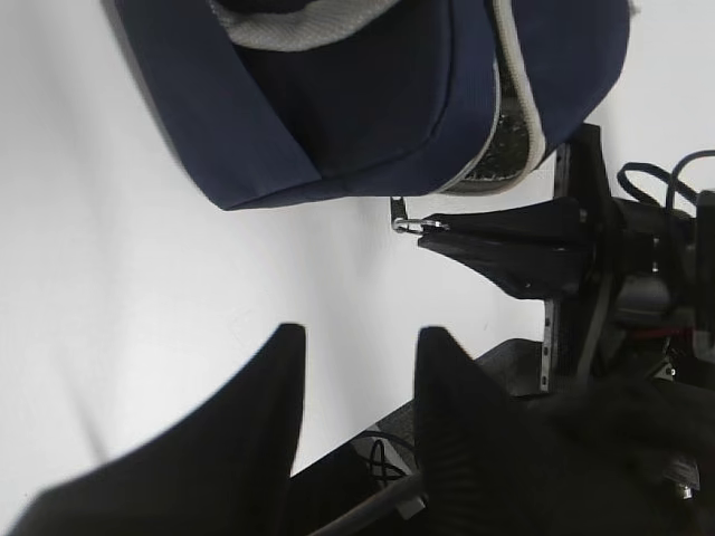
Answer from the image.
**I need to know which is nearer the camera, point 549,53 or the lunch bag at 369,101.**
the lunch bag at 369,101

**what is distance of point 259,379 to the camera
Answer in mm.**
91 millimeters

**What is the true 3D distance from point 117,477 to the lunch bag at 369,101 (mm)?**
157 millimeters

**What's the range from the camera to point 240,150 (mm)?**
255 millimeters

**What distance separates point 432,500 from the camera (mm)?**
101 millimeters

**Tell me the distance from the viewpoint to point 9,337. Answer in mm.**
293 millimeters

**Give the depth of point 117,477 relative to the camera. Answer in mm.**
61 millimeters

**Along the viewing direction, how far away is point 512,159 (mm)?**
250 millimeters

